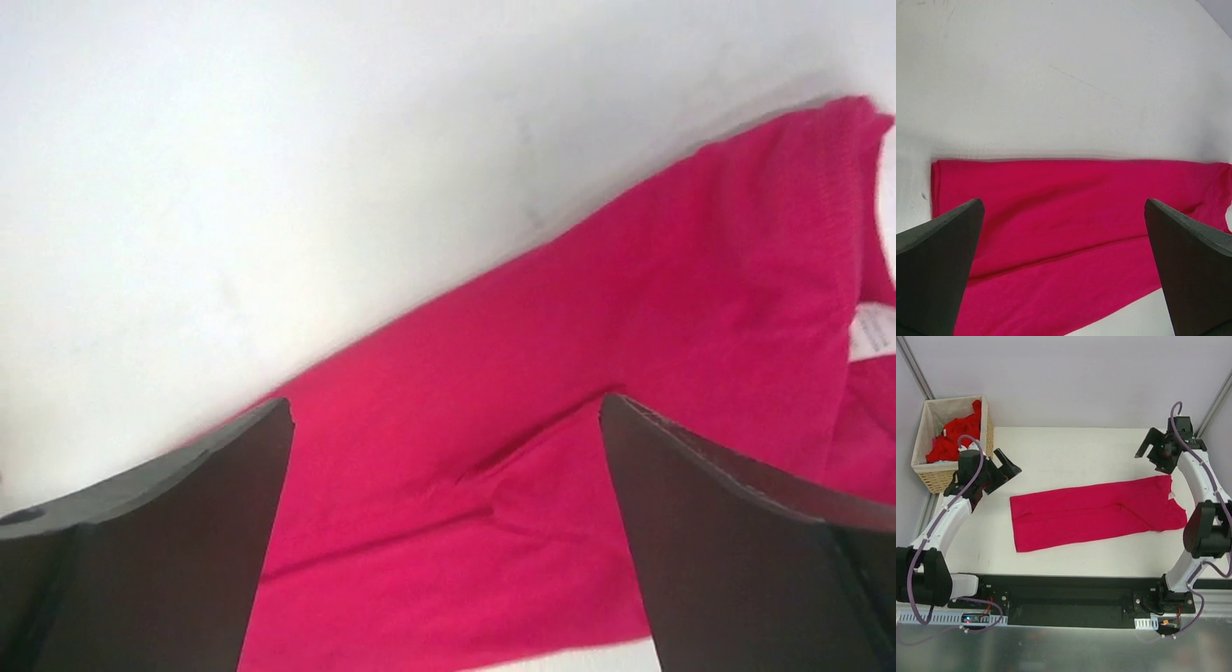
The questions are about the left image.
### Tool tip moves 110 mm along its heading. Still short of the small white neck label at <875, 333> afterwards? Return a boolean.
false

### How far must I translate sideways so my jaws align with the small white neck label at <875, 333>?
Estimate: 178 mm right.

